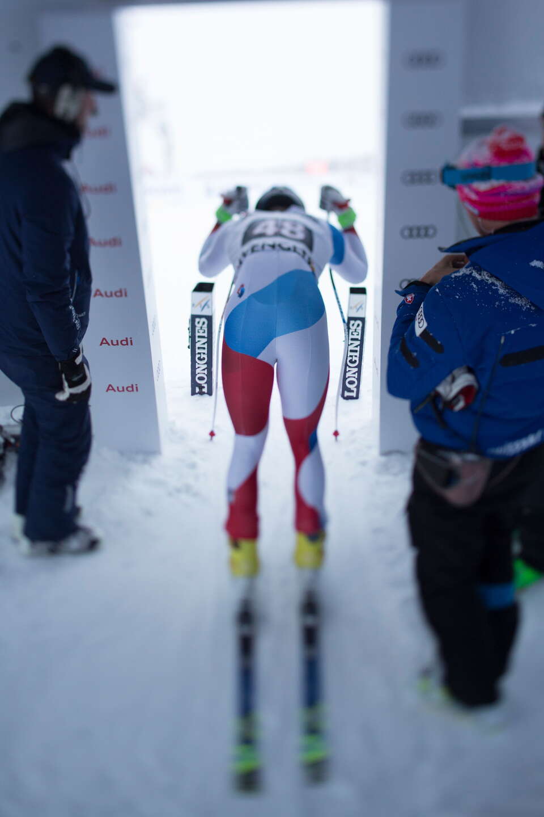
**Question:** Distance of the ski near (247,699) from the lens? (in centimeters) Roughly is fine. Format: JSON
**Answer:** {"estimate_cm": 242}

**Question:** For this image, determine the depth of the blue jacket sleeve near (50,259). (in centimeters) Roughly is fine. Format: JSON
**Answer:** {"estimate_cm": 256}

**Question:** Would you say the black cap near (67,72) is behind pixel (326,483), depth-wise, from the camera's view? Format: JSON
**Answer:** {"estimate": false}

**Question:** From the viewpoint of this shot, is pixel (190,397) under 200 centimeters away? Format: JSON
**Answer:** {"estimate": false}

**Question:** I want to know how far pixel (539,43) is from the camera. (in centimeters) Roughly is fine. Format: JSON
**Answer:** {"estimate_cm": 265}

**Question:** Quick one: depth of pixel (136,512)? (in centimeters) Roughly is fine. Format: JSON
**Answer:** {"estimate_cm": 292}

